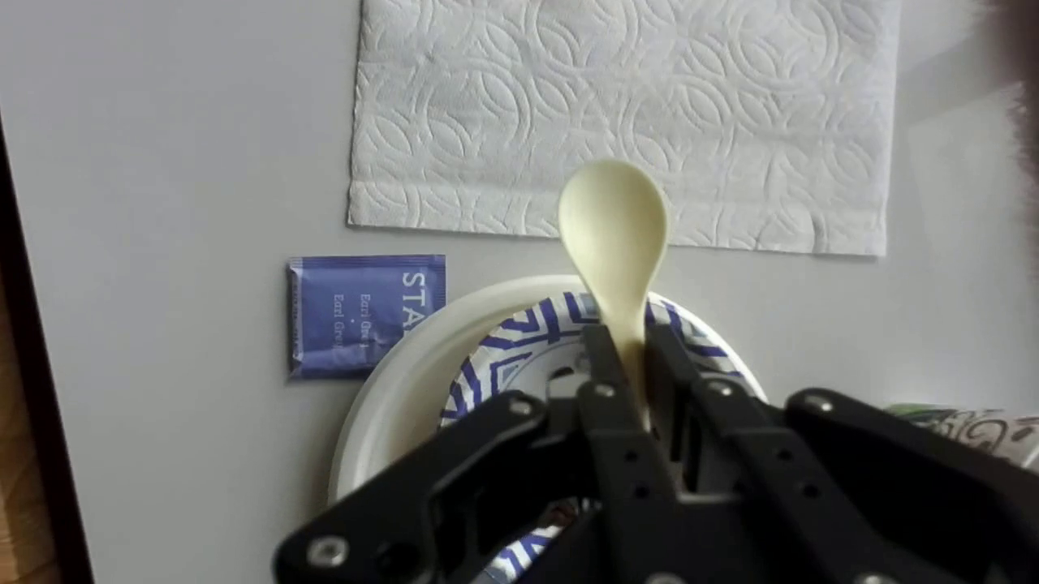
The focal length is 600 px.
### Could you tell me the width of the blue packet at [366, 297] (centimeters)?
6.7 centimeters.

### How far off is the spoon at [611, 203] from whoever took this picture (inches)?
7.5 inches.

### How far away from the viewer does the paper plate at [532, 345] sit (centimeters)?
28.4 centimeters.

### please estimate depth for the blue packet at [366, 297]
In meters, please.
0.295 meters.

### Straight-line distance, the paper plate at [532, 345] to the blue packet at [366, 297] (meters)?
0.086 meters.

